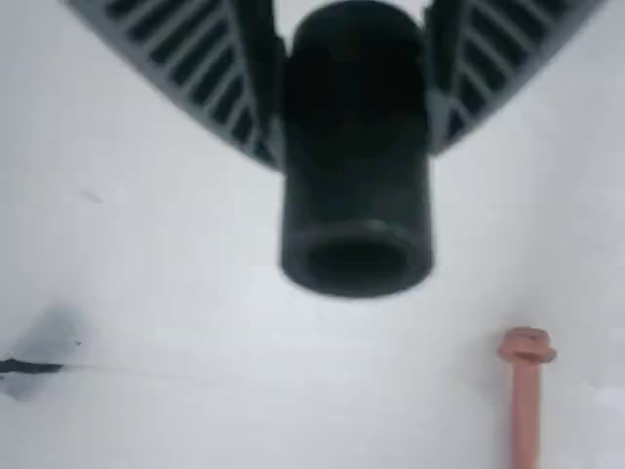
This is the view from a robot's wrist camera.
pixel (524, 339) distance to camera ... 10.8 in
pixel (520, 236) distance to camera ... 11.6 in
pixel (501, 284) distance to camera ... 11.6 in
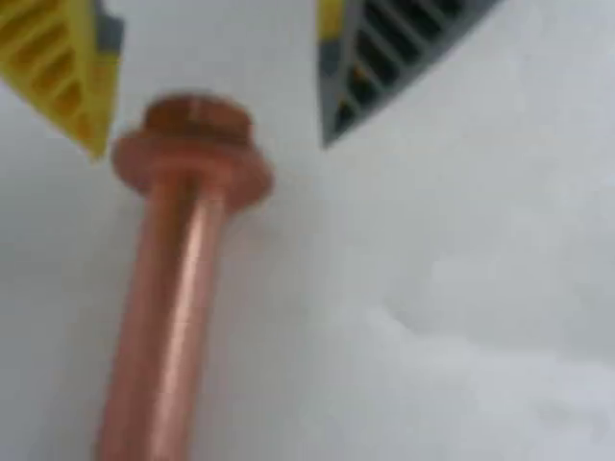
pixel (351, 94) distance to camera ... 3.4 in
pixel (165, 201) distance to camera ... 4.5 in
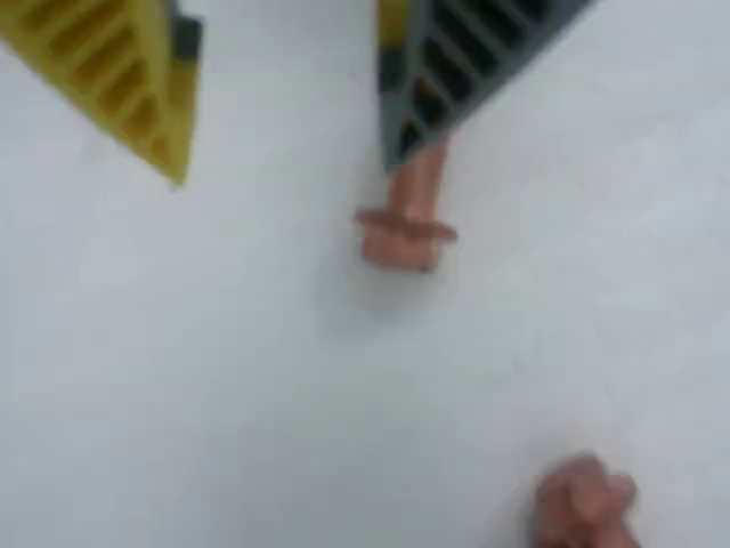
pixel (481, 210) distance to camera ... 8.7 in
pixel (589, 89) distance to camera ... 8.7 in
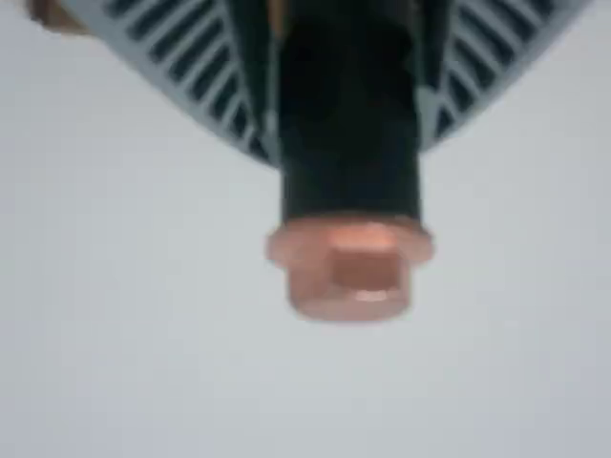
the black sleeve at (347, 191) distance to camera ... 4.2 in
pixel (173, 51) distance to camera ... 3.6 in
